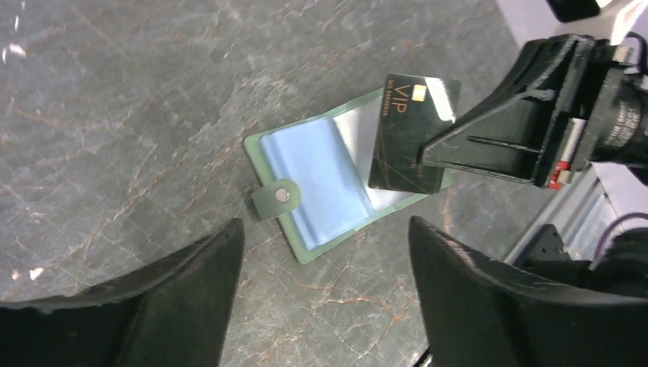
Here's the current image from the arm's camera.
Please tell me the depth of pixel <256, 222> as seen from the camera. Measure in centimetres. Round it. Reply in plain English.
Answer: Along the camera's viewing axis, pixel <256, 222> is 24 centimetres out.
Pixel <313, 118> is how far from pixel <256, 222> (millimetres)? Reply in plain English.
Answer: The 3D distance between pixel <256, 222> and pixel <313, 118> comes to 103 millimetres.
